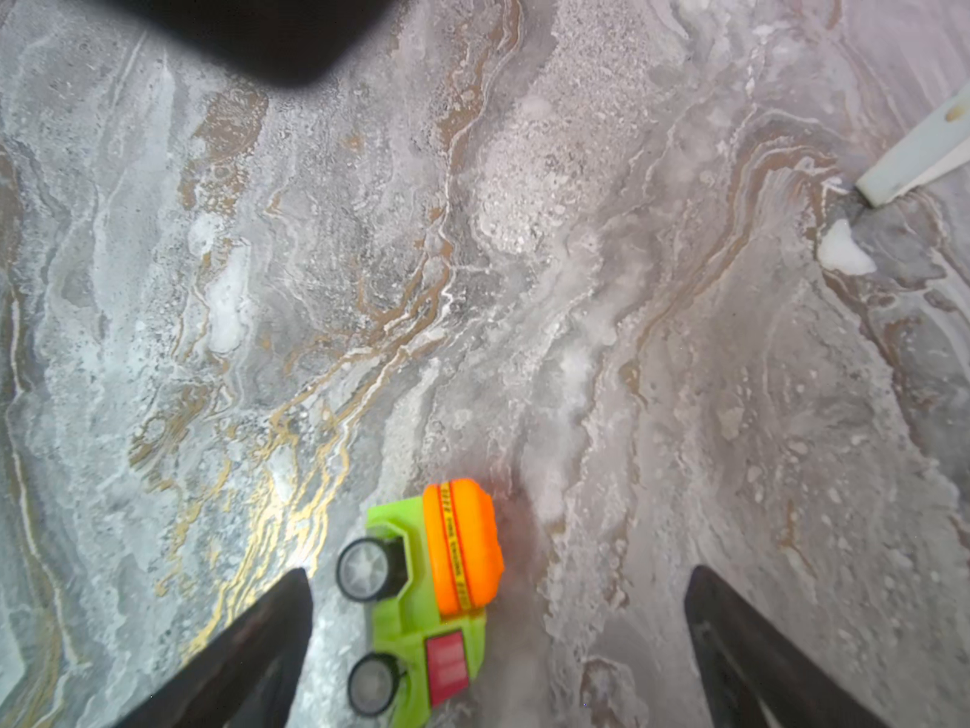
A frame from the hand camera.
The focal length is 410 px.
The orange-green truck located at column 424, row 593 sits 0.019 m from the gripper's fingertips.
